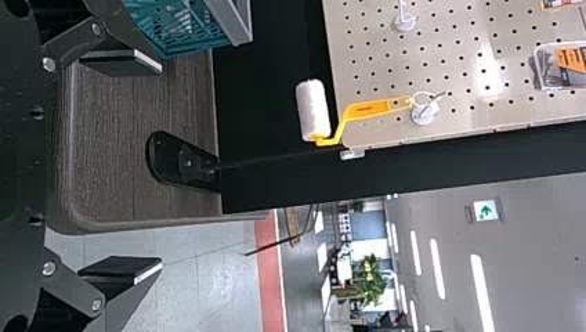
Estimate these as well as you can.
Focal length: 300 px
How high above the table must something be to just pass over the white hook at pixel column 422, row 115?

Its top is 429 mm up.

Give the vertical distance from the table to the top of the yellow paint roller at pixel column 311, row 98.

It reaches 343 mm.

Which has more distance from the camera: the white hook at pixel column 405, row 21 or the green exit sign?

The green exit sign, by depth.

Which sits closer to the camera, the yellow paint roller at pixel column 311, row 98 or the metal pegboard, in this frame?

That's the yellow paint roller.

